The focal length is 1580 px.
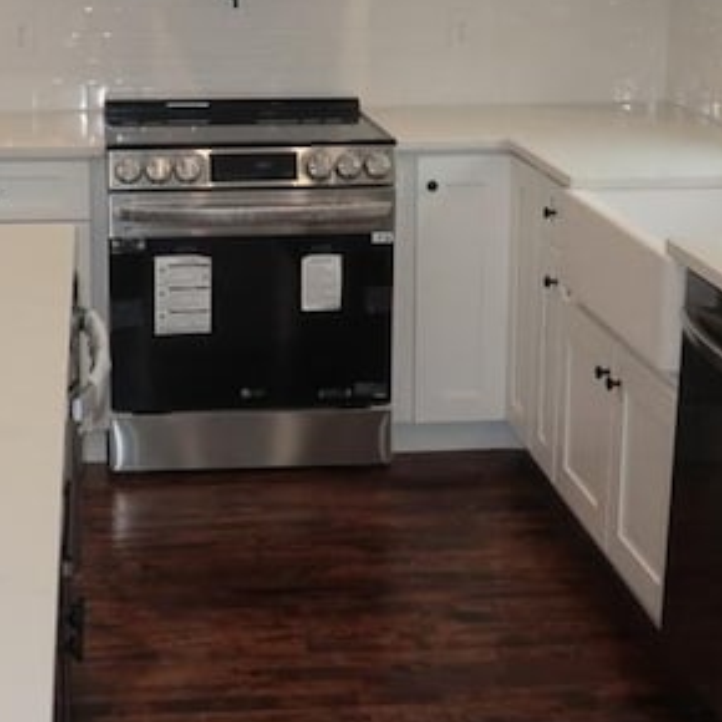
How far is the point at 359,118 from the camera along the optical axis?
15.5 ft

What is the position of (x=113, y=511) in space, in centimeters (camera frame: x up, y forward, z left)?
(-40, 422, 66)

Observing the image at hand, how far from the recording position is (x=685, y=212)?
392cm

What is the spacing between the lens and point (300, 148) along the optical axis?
4263 mm

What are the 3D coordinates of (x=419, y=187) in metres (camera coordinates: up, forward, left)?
(0.48, 4.41, -0.16)

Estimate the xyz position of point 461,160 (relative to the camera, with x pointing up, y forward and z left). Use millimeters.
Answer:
(557, 4405, -280)

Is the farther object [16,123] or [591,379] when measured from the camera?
[16,123]

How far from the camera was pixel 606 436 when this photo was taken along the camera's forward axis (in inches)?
144

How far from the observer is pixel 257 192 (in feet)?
14.0

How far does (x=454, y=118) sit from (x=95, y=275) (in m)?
1.18

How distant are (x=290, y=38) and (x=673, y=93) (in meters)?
1.22

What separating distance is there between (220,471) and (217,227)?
0.71m

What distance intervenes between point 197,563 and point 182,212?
96cm

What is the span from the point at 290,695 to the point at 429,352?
1.48m

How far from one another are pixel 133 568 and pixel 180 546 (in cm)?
18

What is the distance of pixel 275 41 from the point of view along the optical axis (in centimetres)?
486

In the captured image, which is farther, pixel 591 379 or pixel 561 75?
pixel 561 75

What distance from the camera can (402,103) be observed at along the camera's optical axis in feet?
16.3

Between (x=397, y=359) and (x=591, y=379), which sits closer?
(x=591, y=379)

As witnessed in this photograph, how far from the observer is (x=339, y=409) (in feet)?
14.7

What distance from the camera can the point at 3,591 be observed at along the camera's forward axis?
1.51 metres
